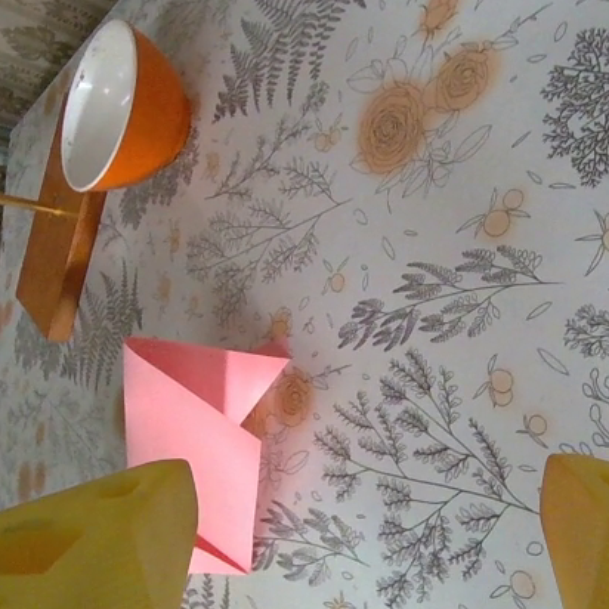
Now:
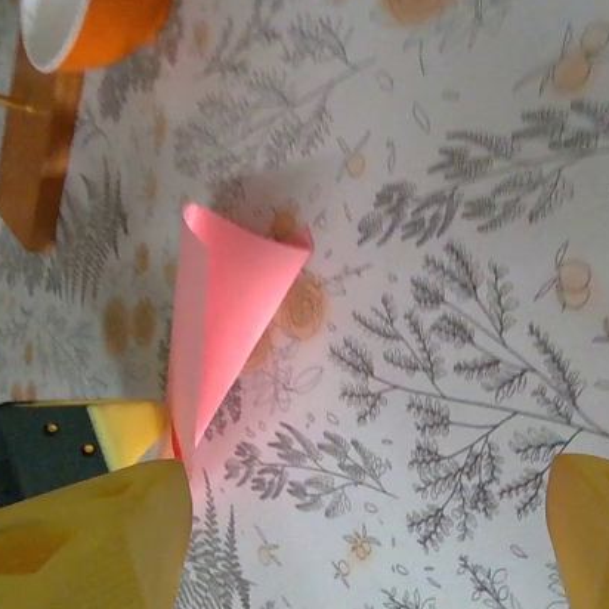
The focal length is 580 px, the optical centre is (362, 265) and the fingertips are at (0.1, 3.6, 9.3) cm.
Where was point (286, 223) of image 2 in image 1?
[280, 327]
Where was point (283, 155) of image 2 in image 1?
[278, 270]
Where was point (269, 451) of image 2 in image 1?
[261, 526]
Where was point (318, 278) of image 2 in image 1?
[306, 375]
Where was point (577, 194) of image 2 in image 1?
[502, 317]
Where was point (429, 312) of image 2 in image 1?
[394, 406]
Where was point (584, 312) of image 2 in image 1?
[509, 410]
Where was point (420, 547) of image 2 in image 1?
out of view
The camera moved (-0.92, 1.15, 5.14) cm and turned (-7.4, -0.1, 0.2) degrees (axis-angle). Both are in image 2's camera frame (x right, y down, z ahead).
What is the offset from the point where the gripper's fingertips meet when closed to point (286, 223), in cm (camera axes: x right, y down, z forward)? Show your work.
Match in image 1: (280, 327)
Lens distortion: small
With the camera's turn undone = (280, 327) rotated by (7.4, 0.1, -0.2) degrees = (282, 252)
Disparity in y = 252 - 223 = 29 px
Pixels from centre = 252 - 265 = -13 px
Depth = (focal length * move down - pixels from centre * move ahead) / disparity = (580 * 1.15 - (-13) * 5.14) / 29 = (667 - (-66.82)) / 29 = 733.82 / 29 = 25.3 cm
Right of the camera = (x - centre x) * depth / focal length = (286 - 362) * 25.3 / 580 = -3.3 cm
Down from the camera = (y - centre y) * depth / focal length = (223 - 265) * 25.3 / 580 = -1.8 cm
From the fingertips = (right, down, depth) - fingertips = (-3.3, -1.8, 25.3) - (0.1, 3.6, 9.3) = (-3.4, -5.4, 16.0) cm
Between the fingers? no
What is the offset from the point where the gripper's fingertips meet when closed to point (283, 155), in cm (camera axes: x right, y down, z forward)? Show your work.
Match in image 1: (278, 270)
Lens distortion: small
With the camera's turn undone = (278, 270) rotated by (7.4, 0.1, -0.2) degrees = (278, 195)
Disparity in y = 195 - 155 = 40 px
Pixels from centre = 195 - 265 = -70 px
Depth = (focal length * move down - pixels from centre * move ahead) / disparity = (580 * 1.15 - (-70) * 5.14) / 40 = (667 - (-359.8)) / 40 = 1026.8 / 40 = 25.7 cm
Right of the camera = (x - centre x) * depth / focal length = (283 - 362) * 25.7 / 580 = -3.5 cm
Down from the camera = (y - centre y) * depth / focal length = (155 - 265) * 25.7 / 580 = -4.9 cm
From the fingertips = (right, down, depth) - fingertips = (-3.5, -4.9, 25.7) - (0.1, 3.6, 9.3) = (-3.6, -8.5, 16.4) cm
Between the fingers? no
